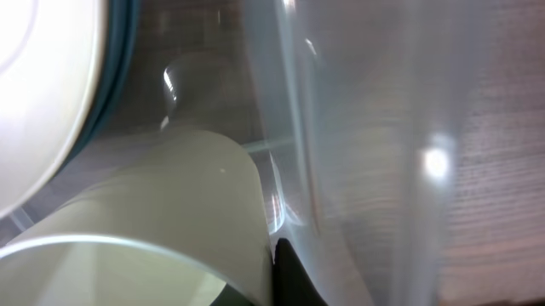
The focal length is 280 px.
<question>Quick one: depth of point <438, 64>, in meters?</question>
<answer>It's 0.168 meters away.</answer>
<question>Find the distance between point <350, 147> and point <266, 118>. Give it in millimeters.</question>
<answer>61 millimeters or so.</answer>
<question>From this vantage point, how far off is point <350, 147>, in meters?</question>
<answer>Roughly 0.188 meters from the viewpoint.</answer>
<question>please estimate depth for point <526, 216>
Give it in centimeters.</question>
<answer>Roughly 24.2 centimeters.</answer>
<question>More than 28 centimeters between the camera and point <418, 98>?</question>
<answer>nope</answer>
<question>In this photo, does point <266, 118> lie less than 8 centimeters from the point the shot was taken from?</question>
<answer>nope</answer>
